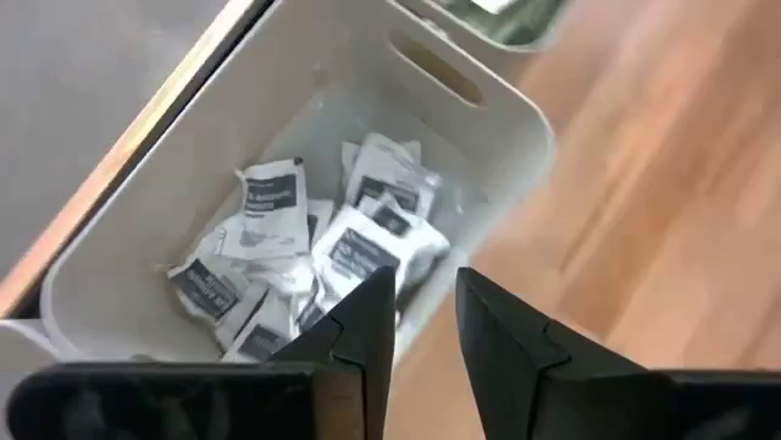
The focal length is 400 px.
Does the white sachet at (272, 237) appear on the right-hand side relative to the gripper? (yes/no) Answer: no
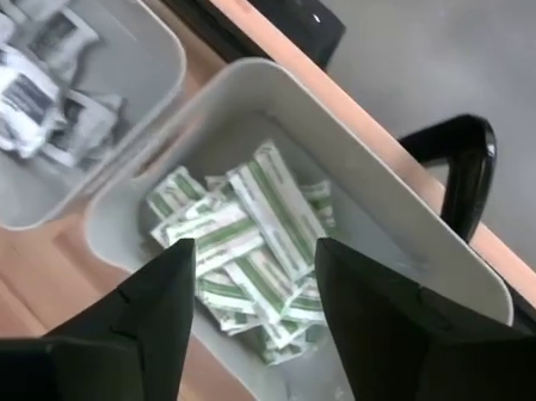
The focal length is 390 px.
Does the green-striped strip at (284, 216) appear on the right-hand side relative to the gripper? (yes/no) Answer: yes
